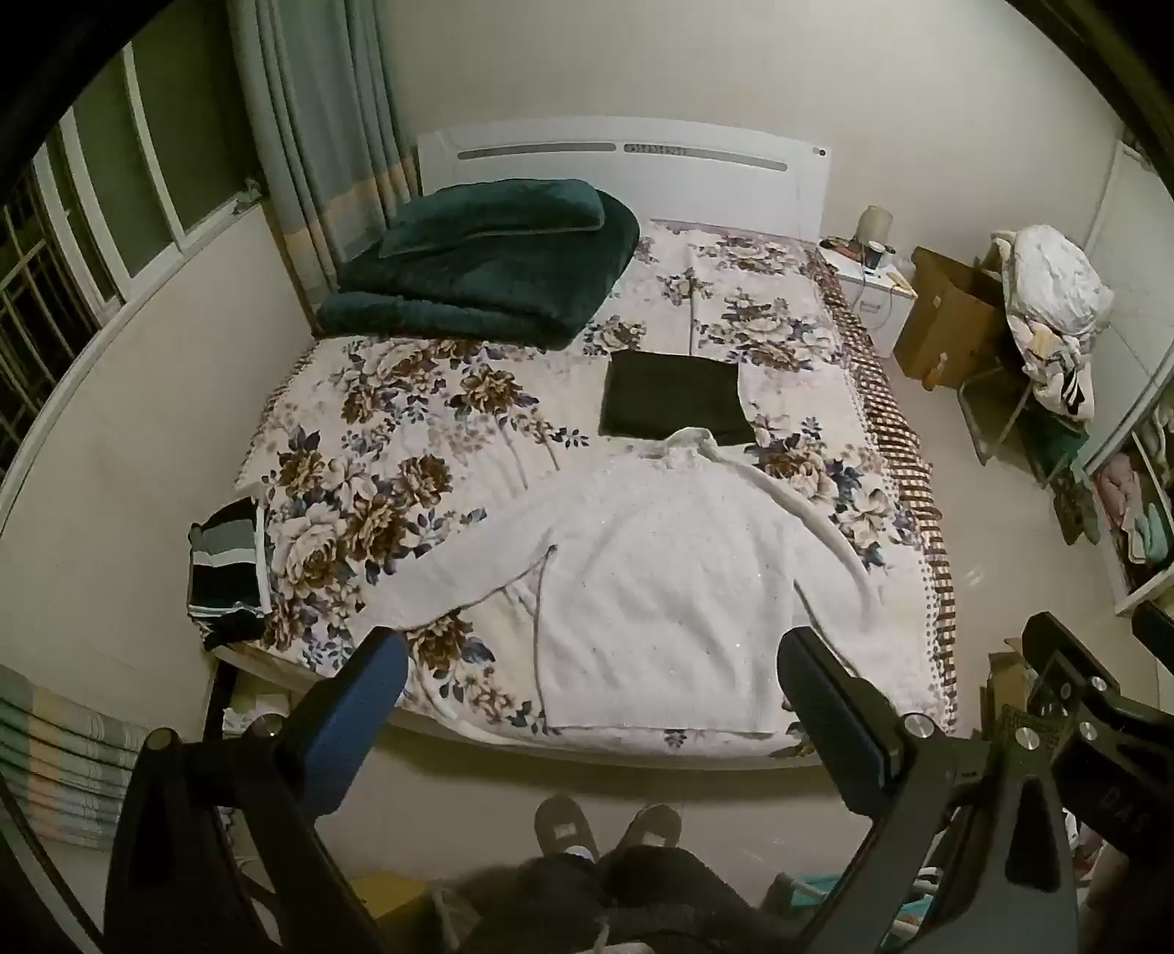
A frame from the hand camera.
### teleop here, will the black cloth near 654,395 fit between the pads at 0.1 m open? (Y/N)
N

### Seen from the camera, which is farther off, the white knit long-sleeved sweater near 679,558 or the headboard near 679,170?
The headboard

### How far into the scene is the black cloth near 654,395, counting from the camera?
937 mm

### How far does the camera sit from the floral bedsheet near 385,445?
905 mm

